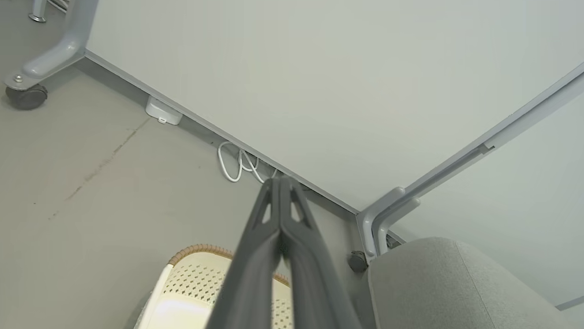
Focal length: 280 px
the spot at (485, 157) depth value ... 807 millimeters
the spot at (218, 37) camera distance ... 620 millimeters
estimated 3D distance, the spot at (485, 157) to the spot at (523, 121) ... 132 millimeters
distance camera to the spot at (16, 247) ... 404 millimeters
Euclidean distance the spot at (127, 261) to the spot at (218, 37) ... 488 millimeters
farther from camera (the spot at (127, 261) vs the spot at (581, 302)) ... the spot at (581, 302)
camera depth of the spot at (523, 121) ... 728 millimeters
